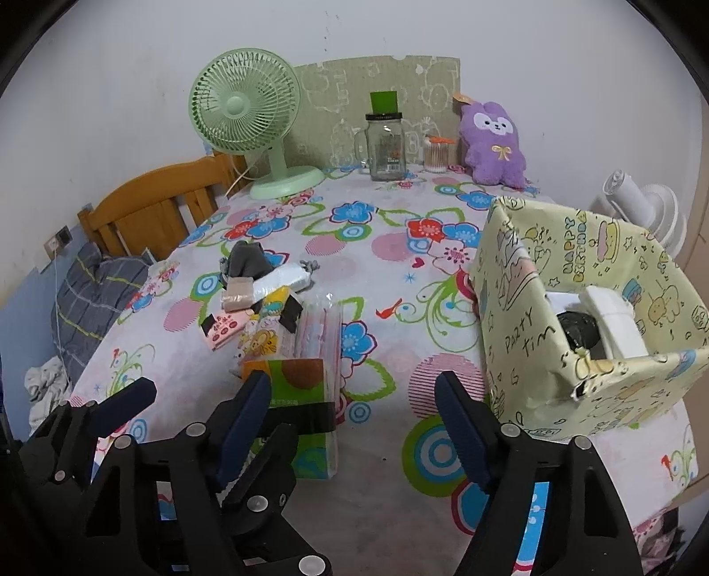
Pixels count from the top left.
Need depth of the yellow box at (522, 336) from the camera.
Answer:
114 millimeters
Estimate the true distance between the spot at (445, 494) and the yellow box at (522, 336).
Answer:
102 millimeters
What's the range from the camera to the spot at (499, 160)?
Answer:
424 millimeters
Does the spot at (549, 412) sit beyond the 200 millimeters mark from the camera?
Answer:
no
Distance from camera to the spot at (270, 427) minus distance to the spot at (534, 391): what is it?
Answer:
42 millimeters
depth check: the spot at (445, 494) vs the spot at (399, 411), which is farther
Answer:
the spot at (399, 411)
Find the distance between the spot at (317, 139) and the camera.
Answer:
580 millimeters
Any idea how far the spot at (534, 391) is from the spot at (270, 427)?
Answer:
137 millimeters
